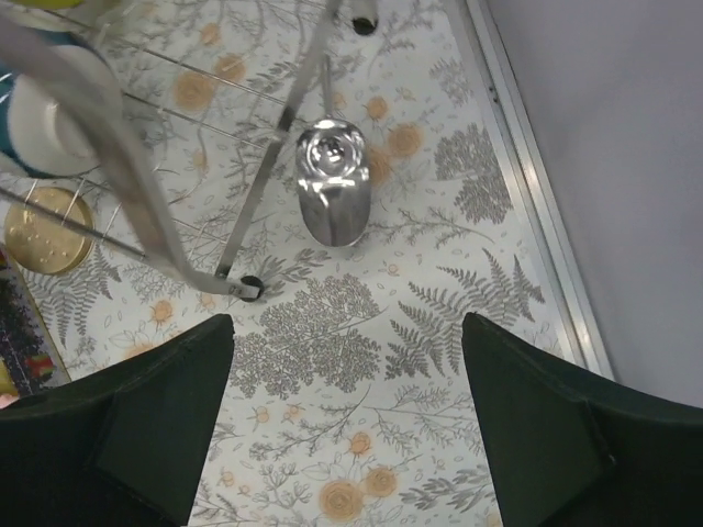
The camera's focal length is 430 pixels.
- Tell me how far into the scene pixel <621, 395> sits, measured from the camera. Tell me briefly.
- 8.0 centimetres from the camera.
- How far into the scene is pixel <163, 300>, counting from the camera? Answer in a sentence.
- I'd say 40.4 centimetres.
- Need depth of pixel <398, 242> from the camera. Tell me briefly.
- Roughly 38.7 centimetres.
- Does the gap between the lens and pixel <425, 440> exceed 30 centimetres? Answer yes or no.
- Yes
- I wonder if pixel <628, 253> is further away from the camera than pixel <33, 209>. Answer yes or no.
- No
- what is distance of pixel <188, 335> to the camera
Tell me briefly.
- Depth: 12.0 centimetres.
